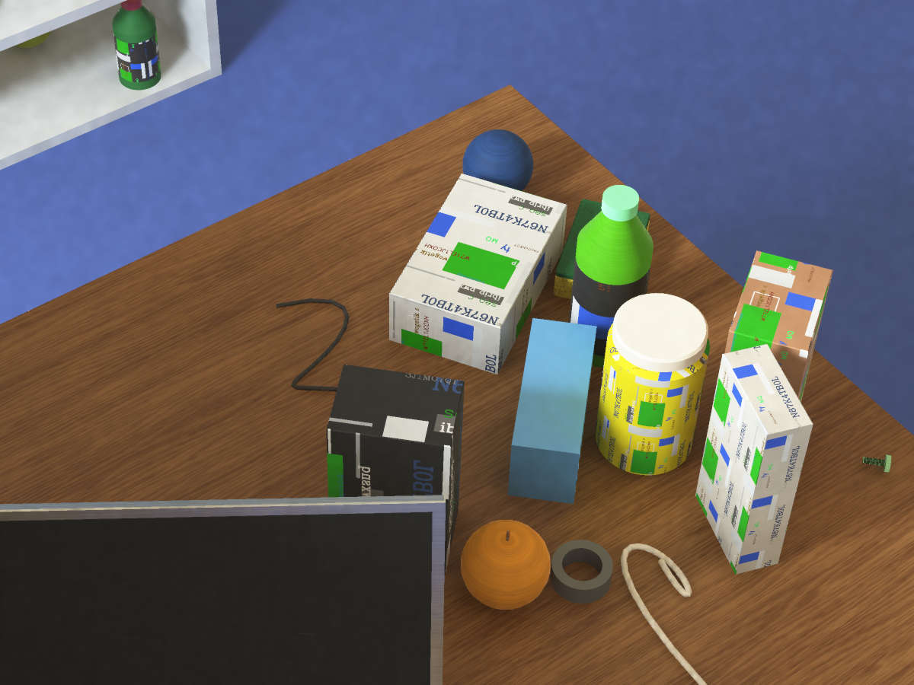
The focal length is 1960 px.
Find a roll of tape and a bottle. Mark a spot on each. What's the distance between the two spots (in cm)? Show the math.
Roll of tape: at (576, 587), depth: about 153.5 cm
Bottle: at (610, 264), depth: about 162.6 cm
Gap across the image: about 25.9 cm
Depth gap = 162.6 - 153.5 = 9.1 cm
Total distance = sqrt(gap across the image^2 + depth gap^2) = sqrt(25.9^2 + 9.1^2) = 27.5 cm
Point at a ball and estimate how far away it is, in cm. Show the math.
Pixel: (499, 159)
Edges: (467, 146), (533, 166)
Apparent span = sqrt((533 - 467)^2 + (166 - 146)^2) = 69 px
Actual span: about 6.4 cm
Distance from the camera = focal length * actual span / apparent span = 1960 * 6.4 / 69 = 181.8 cm
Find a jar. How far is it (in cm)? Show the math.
Pixel: (652, 383)
Edges: (636, 474), (666, 293)
Apparent span = sqrt((666 - 636)^2 + (474 - 293)^2) = 183 px
Actual span: about 15.8 cm
Distance from the camera = focal length * actual span / apparent span = 1960 * 15.8 / 183 = 169.2 cm
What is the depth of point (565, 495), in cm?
160.8
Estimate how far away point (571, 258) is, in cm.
176.2
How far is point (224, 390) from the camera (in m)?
1.687
